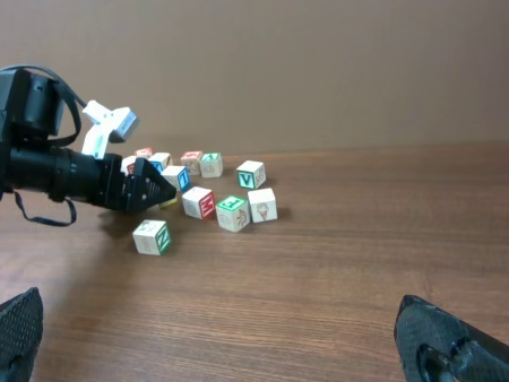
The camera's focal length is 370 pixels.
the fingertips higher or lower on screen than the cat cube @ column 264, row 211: Lower.
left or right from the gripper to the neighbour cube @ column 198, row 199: Left.
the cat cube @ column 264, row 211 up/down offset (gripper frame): 150 millimetres down.
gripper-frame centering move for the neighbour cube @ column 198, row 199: 29 millimetres left, 148 millimetres down.
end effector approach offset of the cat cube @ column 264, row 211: 314 millimetres.
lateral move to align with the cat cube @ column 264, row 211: 52 millimetres right.
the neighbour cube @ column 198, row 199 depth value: 468 millimetres.
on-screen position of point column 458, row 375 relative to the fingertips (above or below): Below.
